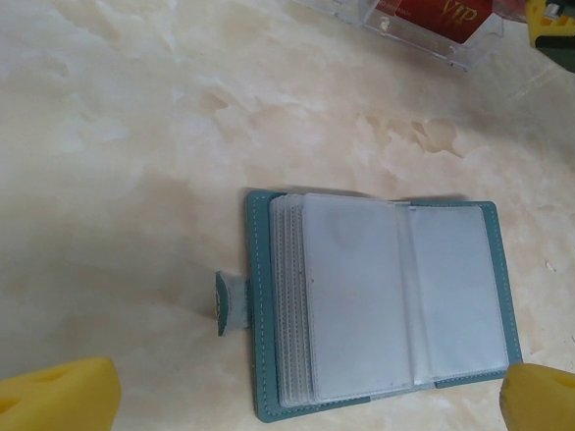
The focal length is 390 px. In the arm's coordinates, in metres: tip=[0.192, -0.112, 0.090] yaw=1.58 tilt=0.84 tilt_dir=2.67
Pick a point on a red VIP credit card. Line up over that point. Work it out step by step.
Red VIP credit card: at (452, 19)
Where the gripper would land: (221, 364)
Offset right in the picture ≈ 0.139 m
Offset up in the picture ≈ 0.226 m
Picture right, in the arm's axes = (cos(yaw), sin(yaw)) = (cos(1.58), sin(1.58)) = (-0.009, 1.000)
Picture up, in the arm's axes = (-sin(yaw), cos(yaw)) = (-1.000, -0.009)
Move = offset right × picture right + offset up × picture up = 0.139 × (-0.009, 1.000) + 0.226 × (-1.000, -0.009) = (-0.227, 0.137) m
Target = tip + move = (0.192, -0.112) + (-0.227, 0.137) = (-0.035, 0.025) m
Length of the move = √((-0.227)² + 0.137²) = 0.265 m
Lined up before moving (within 0.02 m)? 0.265 ≥ 0.02, so no
